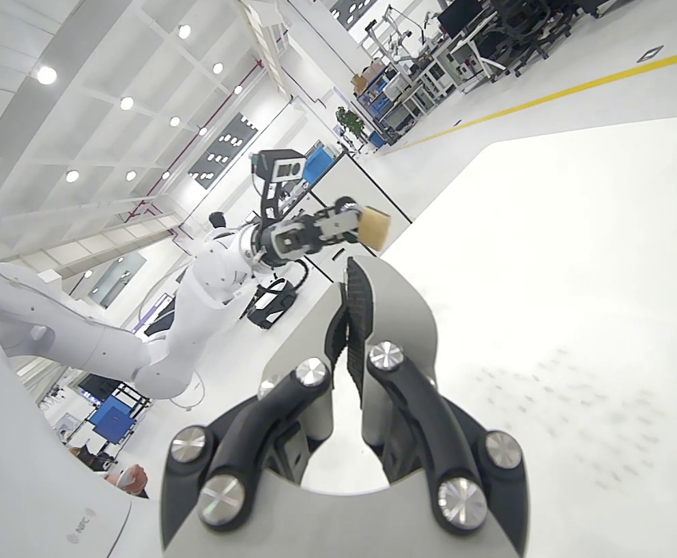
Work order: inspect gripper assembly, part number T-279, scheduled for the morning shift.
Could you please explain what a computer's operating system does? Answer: An operating system manages a computer's hardware and lets other programs run on it.
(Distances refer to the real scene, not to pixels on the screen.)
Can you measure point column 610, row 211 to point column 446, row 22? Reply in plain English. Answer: 5.80 meters
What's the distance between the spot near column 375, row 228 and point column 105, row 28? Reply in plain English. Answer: Approximately 4.36 meters.
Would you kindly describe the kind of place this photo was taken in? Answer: It appears to be a bright, spacious robotics lab or workshop with white walls and ceiling lights.
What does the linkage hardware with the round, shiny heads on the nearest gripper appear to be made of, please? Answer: The round, shiny heads appear to be made of metal.
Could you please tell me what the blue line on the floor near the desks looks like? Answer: The line on the floor near the desks is actually yellow, and it runs straight.
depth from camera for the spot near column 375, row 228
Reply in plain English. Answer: 0.37 meters, roughly.
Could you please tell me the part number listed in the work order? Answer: T-279
